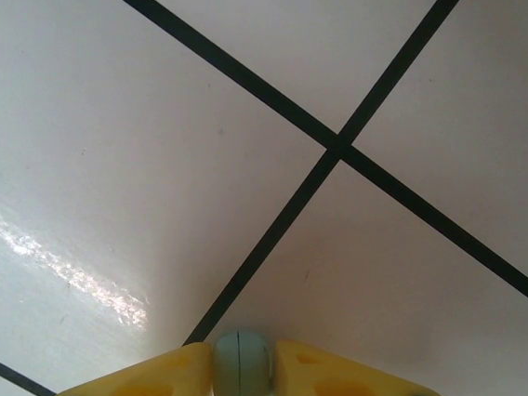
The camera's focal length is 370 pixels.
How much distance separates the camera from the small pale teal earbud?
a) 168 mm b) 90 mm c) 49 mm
b)
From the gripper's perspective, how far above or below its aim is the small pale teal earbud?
4 mm up
